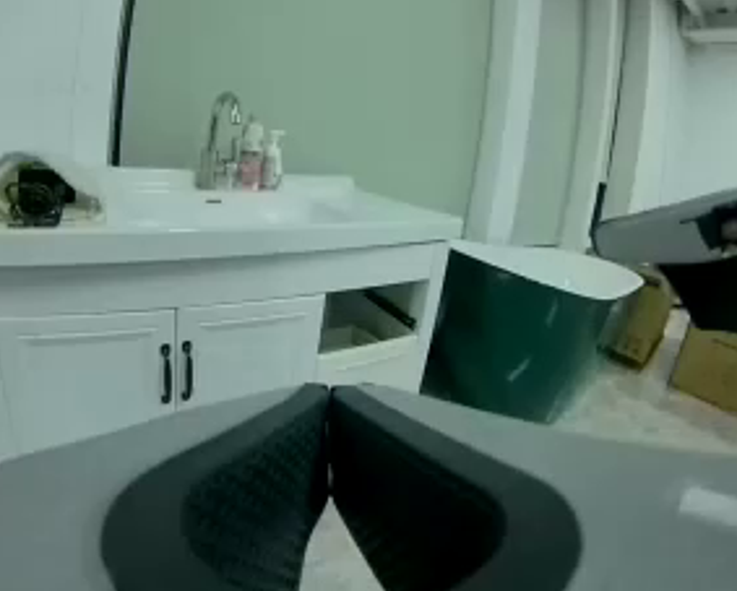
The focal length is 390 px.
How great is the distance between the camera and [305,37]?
1.103 meters

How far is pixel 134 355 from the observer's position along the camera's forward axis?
60.3 centimetres

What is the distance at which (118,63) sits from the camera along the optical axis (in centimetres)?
75.2

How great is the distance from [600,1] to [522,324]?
2190 millimetres

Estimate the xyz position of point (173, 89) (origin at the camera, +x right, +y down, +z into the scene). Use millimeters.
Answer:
(-570, -582, 947)

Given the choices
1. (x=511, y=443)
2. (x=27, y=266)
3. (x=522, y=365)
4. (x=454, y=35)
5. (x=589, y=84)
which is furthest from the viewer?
(x=589, y=84)

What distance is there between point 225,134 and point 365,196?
0.459m

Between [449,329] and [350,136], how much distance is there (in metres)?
0.771

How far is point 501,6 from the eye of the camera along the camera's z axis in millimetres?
1460

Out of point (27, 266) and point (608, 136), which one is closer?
point (27, 266)

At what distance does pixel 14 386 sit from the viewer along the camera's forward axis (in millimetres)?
504

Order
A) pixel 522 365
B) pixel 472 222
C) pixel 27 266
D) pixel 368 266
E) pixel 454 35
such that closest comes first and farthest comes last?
pixel 27 266 < pixel 368 266 < pixel 522 365 < pixel 454 35 < pixel 472 222

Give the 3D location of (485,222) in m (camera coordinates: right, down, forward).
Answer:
(0.552, -0.326, 1.797)

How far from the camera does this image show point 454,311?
1.319 meters

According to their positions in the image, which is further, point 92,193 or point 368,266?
point 368,266

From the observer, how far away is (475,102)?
1653 millimetres

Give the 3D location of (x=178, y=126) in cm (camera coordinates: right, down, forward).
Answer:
(-56.4, -48.4, 100.1)

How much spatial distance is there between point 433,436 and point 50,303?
24.49 inches

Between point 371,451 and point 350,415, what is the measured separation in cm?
1.1

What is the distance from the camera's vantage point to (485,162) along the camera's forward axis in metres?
1.726

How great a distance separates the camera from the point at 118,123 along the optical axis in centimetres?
89.7

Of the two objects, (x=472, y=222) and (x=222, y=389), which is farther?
(x=472, y=222)

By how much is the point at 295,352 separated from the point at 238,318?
6.16 inches
